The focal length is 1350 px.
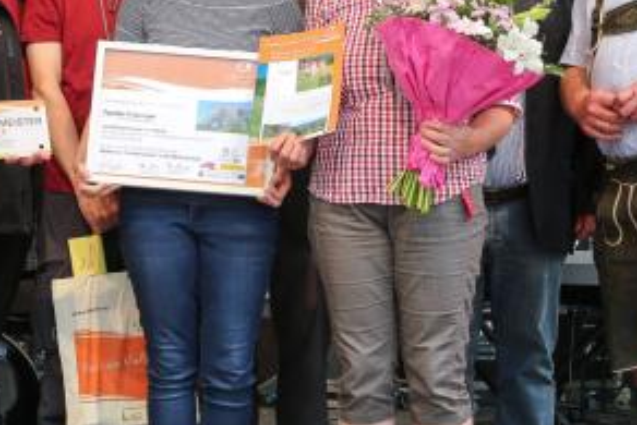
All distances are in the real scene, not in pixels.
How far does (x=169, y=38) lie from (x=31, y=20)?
519mm

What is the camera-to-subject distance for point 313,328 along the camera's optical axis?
3.79 meters

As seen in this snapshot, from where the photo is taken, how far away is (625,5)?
10.7ft

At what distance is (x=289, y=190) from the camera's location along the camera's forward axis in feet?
11.6

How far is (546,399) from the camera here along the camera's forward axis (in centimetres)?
377

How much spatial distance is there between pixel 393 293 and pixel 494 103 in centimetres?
50

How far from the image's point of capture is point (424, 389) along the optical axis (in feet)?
10.2

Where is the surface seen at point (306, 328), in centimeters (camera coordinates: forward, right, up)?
(378, -3, -32)

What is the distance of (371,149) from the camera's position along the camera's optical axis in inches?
124

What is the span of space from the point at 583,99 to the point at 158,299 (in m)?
1.14

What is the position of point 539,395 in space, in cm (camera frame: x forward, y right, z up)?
(376, 61, -51)

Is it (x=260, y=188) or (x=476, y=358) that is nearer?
(x=260, y=188)

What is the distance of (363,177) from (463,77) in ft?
1.10

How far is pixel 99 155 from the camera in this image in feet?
10.5

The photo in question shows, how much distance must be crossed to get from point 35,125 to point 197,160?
0.41 m

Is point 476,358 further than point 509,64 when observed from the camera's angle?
Yes

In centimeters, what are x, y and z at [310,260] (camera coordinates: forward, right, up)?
(379, -2, -13)

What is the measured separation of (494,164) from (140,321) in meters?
1.05

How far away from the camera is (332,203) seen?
3.18m

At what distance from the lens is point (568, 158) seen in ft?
12.1
